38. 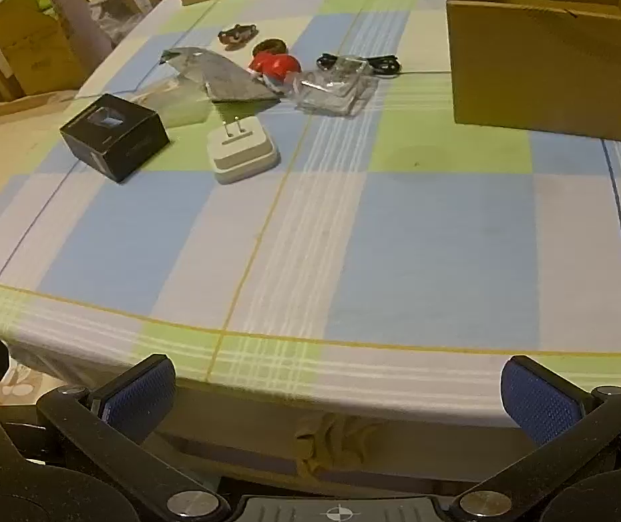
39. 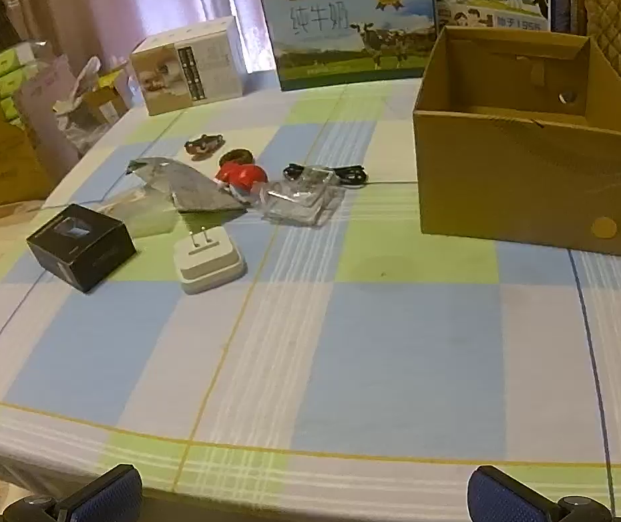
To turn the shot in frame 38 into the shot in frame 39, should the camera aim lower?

No

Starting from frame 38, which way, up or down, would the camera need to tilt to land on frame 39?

Up

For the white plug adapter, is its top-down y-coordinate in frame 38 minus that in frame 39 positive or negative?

Negative

